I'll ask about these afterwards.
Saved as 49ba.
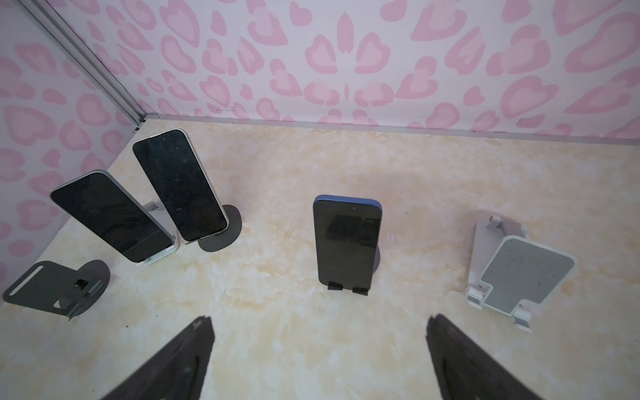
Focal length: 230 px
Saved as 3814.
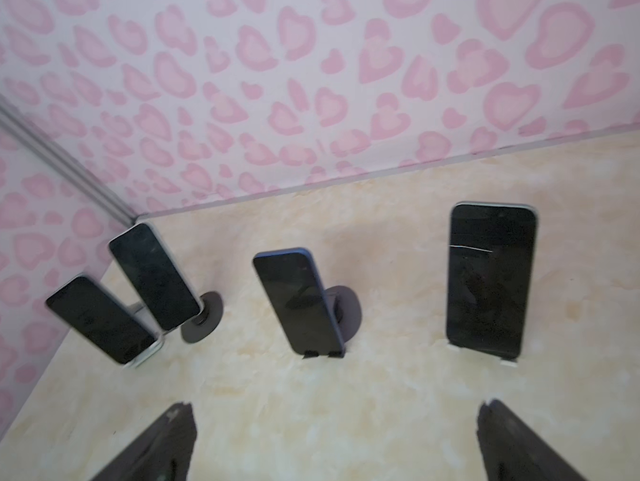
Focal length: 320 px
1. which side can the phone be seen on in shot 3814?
right
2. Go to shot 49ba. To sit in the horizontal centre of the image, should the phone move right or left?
right
